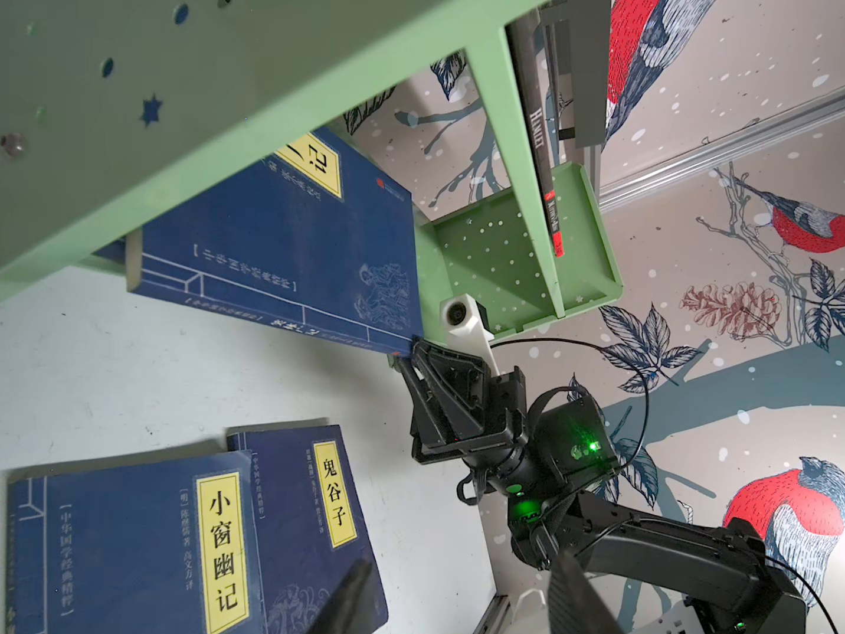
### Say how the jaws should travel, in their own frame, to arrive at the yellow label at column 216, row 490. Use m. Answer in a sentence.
The TCP reaches the yellow label at column 216, row 490 after a tool-frame translation of 0.170 m to the left, 0.124 m down and 0.149 m forward.

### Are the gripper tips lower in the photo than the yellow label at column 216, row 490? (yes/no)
Yes.

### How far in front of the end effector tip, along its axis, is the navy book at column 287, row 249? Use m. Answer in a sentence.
Looking down the gripper's axis, the fingertips are behind the navy book at column 287, row 249 by 0.130 m.

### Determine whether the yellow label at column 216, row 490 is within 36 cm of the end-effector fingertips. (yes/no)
Yes

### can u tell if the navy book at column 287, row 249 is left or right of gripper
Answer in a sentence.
Relative to my fingers, the navy book at column 287, row 249 is on my left.

